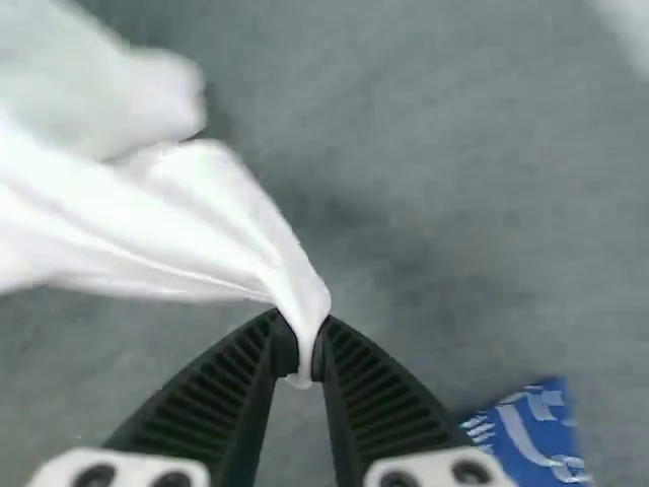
**Question:** From this vantage point, how far off is the spot at (421, 458) in millimeters?
**Answer:** That's 76 mm.

**Question:** Between the spot at (331, 17) and the spot at (9, 397), what's closest to the camera?
**Answer:** The spot at (9, 397) is in front.

**Question:** The spot at (569, 130) farther than the spot at (303, 158) by in millimeters?
**Answer:** Looks like 50 mm.

**Question:** is the spot at (402, 399) nearer to camera compared to the spot at (141, 344)
Answer yes or no.
**Answer:** Yes.

**Question:** Quick check: how far is the spot at (141, 344) from the spot at (569, 130) in millimeters?
**Answer:** About 327 mm, straight-line.

